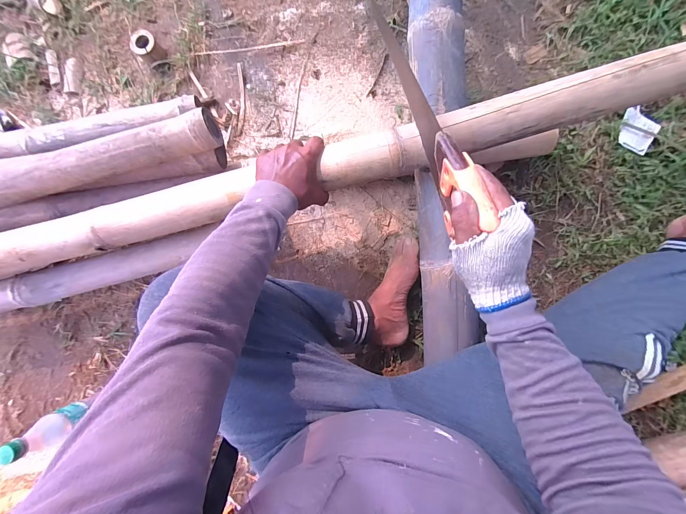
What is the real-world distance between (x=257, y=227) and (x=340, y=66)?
0.566m

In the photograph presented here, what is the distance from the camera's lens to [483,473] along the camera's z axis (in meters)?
0.298

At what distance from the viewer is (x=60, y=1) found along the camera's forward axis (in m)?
0.847

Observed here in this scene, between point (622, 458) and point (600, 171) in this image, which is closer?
point (622, 458)

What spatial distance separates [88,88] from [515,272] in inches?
44.27

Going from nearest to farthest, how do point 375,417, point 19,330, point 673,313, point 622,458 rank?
1. point 622,458
2. point 375,417
3. point 673,313
4. point 19,330

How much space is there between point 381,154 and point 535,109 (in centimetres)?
23.0

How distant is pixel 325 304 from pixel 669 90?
0.639 metres

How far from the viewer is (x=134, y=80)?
2.651 feet

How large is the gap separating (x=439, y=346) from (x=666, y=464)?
0.465m

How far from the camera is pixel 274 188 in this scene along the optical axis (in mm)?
402

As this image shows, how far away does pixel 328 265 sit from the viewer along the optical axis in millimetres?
665

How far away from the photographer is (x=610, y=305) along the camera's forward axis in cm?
50.0

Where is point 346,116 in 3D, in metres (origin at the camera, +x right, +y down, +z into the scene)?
(0.009, -0.330, 0.701)

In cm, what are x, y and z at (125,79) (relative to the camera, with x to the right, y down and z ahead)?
(-59.7, -48.7, 81.6)

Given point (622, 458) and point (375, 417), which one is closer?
point (622, 458)

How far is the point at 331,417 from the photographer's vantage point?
14.59 inches

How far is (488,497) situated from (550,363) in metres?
0.134

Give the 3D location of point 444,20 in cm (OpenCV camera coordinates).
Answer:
(17.5, -40.7, 51.2)

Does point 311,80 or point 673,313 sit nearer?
point 673,313

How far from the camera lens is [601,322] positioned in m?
0.483

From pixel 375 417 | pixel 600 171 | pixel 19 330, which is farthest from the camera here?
pixel 19 330

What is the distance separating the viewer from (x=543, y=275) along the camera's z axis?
0.631 m
